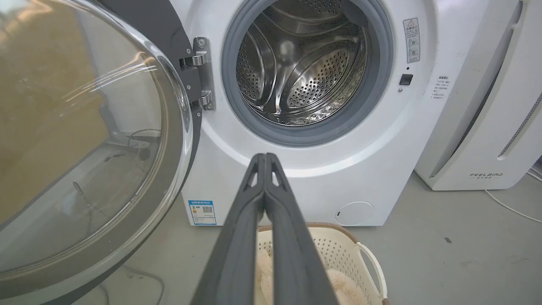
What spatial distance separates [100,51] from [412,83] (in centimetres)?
51.3

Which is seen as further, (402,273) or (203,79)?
(402,273)

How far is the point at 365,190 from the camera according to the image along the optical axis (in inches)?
21.90

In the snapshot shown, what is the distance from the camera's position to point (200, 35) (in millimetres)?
373

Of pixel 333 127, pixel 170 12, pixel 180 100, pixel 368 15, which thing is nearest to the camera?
pixel 180 100

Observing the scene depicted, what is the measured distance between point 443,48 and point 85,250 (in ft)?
2.070

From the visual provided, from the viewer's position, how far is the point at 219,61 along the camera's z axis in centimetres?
39.8

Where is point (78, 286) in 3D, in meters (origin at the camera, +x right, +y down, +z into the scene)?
(-0.203, 0.150, 0.209)

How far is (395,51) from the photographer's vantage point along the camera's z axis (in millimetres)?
385

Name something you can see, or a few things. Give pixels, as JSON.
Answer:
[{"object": "door", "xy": [85, 148]}]

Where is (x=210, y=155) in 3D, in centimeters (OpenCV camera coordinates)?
(-13.6, 1.9, 48.9)

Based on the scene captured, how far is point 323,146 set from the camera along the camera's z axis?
0.500m

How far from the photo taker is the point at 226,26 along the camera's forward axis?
367 mm

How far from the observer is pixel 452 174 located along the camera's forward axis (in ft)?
2.460

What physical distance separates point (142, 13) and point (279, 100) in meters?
0.611

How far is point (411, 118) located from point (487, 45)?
0.433 m

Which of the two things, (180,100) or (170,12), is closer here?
(180,100)

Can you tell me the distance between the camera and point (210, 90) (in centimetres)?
42.1
